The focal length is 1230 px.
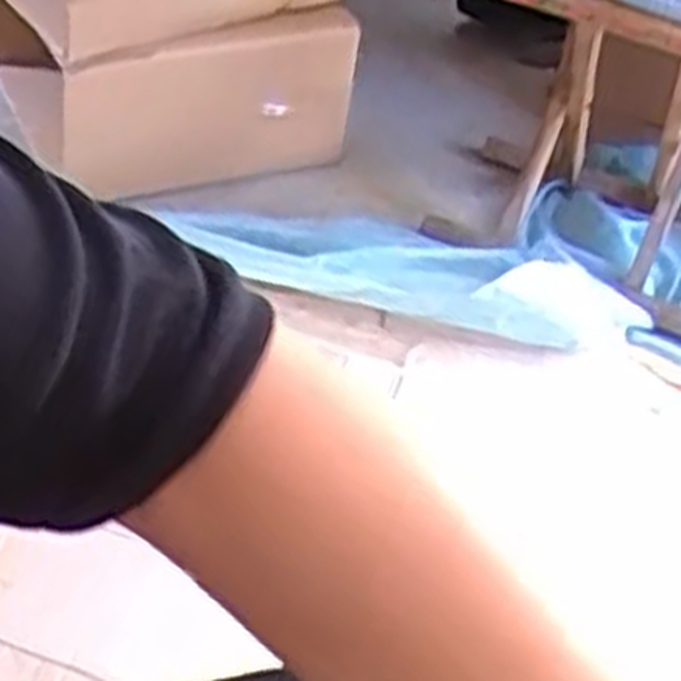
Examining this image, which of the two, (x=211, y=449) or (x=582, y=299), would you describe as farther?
(x=582, y=299)

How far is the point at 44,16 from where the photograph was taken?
4.352 feet

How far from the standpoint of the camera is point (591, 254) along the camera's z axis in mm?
1447

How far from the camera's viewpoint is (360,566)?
30.7 centimetres

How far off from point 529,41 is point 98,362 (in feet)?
5.369

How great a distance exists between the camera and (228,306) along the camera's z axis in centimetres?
33.0

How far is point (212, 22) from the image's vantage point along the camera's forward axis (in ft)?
4.381

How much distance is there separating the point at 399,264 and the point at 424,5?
0.888 metres

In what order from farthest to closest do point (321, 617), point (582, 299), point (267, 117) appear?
1. point (267, 117)
2. point (582, 299)
3. point (321, 617)

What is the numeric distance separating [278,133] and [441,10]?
2.320ft

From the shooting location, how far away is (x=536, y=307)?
4.058ft

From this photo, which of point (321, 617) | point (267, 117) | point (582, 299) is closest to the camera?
point (321, 617)

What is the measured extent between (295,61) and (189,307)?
1112mm

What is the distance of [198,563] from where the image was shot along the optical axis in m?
0.345

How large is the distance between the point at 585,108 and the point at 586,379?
0.310 meters

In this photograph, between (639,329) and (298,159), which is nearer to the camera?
(639,329)

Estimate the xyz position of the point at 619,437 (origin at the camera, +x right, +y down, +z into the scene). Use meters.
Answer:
(0.276, 0.094, 1.281)

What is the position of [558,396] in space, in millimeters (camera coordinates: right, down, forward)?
(221, 55, 1299)

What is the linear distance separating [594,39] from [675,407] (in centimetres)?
37.7

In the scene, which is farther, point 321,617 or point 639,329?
point 639,329

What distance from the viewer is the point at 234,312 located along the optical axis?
33.1cm

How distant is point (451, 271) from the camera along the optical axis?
132.7cm

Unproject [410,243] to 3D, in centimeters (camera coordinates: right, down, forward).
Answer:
(7.7, -10.7, 136.7)
